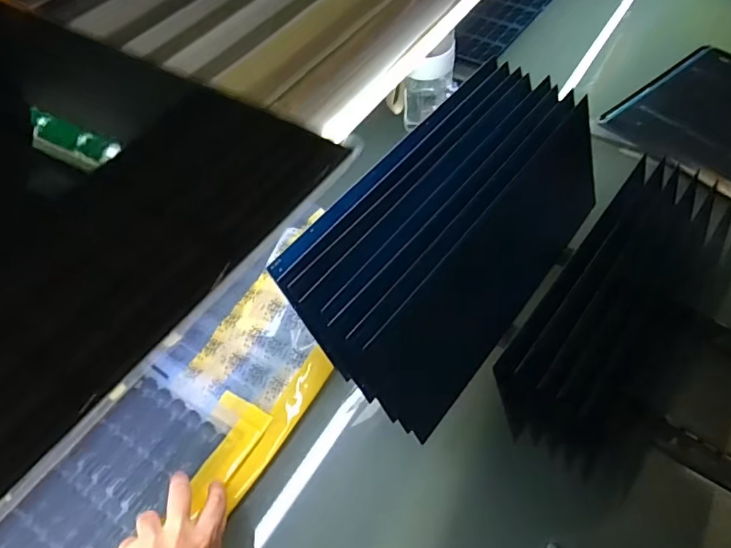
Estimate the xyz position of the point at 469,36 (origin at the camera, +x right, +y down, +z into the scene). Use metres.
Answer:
(0.196, -0.446, 0.938)

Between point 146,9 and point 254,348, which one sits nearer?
point 146,9

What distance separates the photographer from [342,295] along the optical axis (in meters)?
0.473

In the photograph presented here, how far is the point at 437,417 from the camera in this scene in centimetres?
53.3

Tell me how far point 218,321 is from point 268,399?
0.133 m

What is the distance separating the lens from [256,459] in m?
0.554

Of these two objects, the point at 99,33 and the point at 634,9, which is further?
the point at 634,9

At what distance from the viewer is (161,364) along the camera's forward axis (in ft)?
2.067

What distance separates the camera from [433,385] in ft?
1.697

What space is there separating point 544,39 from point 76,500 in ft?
4.581

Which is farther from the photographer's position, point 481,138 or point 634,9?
point 634,9

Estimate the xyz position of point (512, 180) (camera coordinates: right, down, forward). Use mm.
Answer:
(151, -95, 508)

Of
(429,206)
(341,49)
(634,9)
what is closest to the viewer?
(341,49)

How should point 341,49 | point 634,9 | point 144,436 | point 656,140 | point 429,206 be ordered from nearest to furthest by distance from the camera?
point 341,49, point 429,206, point 144,436, point 656,140, point 634,9

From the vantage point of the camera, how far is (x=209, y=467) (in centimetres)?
55.1

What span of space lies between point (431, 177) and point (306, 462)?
1.677ft

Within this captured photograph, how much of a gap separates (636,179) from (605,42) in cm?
94.7

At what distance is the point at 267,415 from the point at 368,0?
0.447m

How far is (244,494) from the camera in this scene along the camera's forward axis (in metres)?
0.539

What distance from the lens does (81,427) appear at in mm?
587

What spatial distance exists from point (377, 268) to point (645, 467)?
1.119ft

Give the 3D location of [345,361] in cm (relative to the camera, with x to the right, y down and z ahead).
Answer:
(-2.1, 9.3, 54.4)

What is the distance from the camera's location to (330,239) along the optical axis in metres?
0.500
